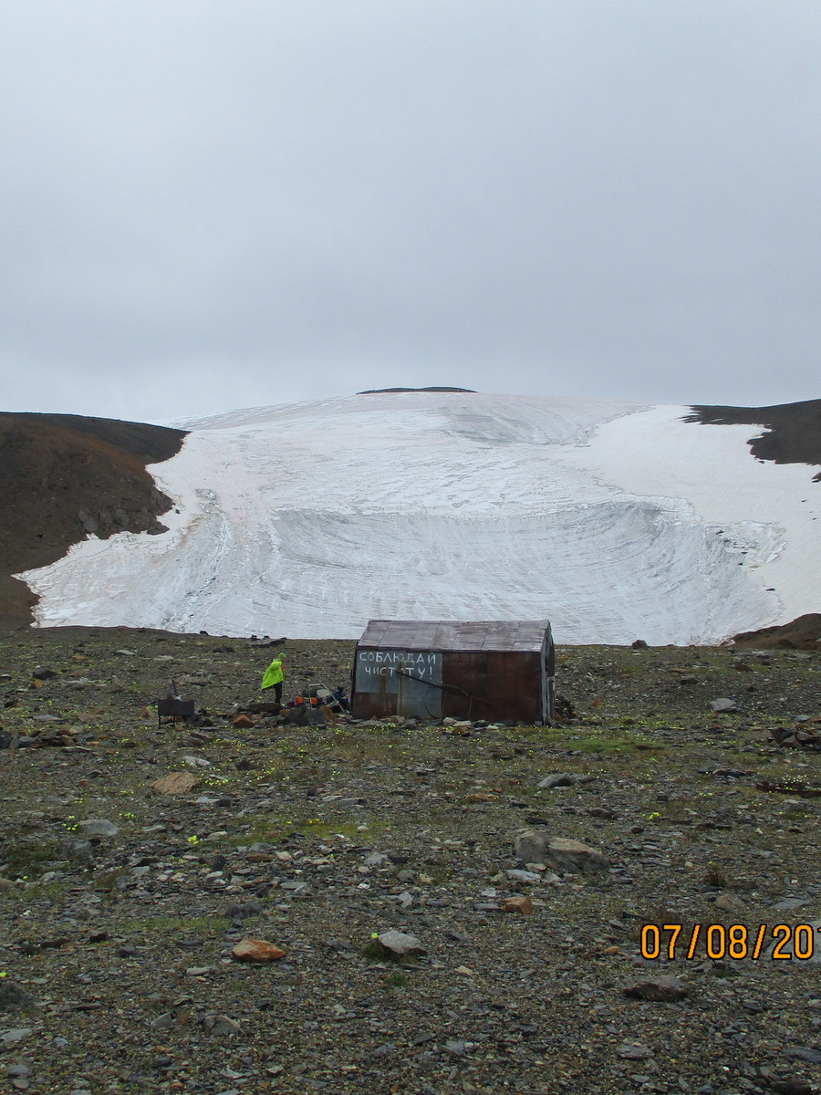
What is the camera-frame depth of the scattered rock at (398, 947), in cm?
631.6
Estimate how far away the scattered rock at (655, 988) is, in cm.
571.5
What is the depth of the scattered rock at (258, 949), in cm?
618.4
